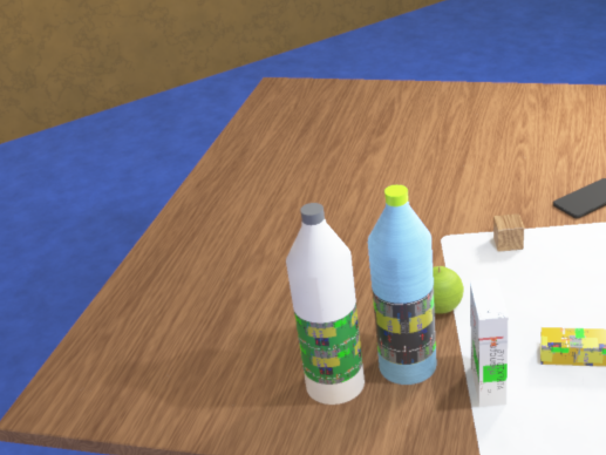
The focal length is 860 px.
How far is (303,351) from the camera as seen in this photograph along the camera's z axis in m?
1.24

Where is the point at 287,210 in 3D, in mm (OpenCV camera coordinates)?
(-30, -34, 1734)

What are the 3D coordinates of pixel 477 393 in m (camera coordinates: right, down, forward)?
(0.252, 0.240, 1.227)

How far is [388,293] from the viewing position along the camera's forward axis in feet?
3.91

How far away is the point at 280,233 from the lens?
1.67 metres

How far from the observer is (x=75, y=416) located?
1313mm

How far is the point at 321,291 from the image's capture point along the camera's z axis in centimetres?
115.1

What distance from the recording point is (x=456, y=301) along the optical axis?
137.3cm

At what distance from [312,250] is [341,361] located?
187mm

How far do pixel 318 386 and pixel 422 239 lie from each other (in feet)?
0.89

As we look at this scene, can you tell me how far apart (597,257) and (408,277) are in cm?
48.4

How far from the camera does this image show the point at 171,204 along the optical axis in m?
1.81

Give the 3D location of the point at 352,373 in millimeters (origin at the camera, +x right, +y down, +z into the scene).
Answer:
(71, 211, 1244)

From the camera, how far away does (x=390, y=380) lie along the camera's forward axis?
128.7 cm

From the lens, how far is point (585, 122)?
1.90 metres
